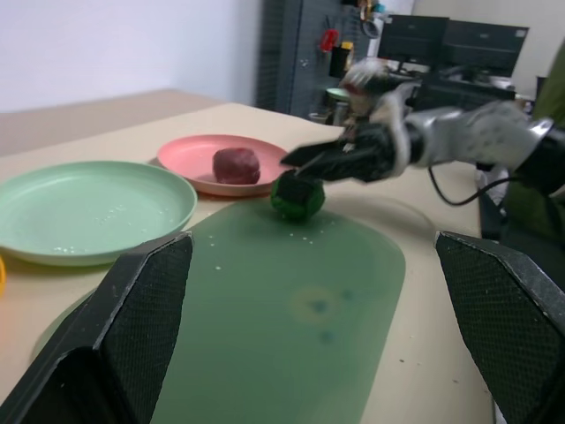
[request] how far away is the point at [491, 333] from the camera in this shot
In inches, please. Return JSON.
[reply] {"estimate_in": 3.0}
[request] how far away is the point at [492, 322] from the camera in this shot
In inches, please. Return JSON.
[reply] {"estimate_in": 3.0}
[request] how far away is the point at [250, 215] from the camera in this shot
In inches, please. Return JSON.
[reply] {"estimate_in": 15.7}
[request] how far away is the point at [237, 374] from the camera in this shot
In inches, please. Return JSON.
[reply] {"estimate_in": 8.6}
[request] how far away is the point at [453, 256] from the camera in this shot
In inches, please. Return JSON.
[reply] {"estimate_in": 3.7}
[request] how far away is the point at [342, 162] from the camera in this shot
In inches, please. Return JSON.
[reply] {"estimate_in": 12.9}
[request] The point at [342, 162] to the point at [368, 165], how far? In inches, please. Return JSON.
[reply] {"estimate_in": 1.3}
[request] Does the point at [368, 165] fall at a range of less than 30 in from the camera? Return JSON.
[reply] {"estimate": true}
